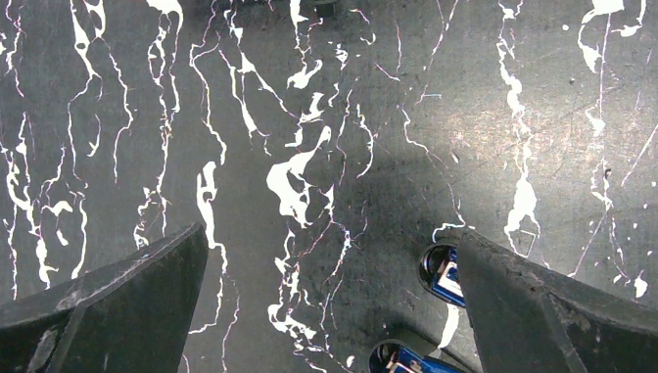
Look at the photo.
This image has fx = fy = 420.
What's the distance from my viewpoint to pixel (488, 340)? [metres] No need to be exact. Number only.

0.12

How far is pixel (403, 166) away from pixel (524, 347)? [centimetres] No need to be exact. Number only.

14

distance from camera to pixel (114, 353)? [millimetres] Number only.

90

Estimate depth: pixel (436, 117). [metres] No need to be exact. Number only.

0.22

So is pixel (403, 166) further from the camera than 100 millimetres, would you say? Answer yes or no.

Yes

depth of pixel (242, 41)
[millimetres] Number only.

247

